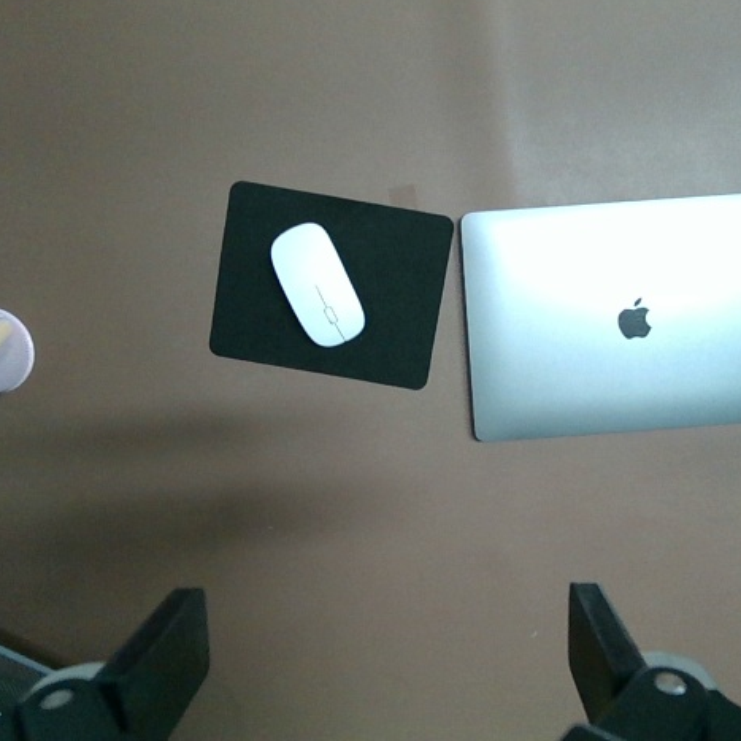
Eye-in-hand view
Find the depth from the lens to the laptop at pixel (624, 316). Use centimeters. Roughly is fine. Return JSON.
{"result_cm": 57}

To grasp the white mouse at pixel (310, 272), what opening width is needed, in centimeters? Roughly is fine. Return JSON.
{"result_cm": 5}

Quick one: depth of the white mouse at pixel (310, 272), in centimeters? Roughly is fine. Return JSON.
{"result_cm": 54}

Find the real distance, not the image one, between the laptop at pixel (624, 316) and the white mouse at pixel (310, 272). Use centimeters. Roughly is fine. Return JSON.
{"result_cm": 29}

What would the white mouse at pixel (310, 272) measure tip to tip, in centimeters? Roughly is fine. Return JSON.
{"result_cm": 11}

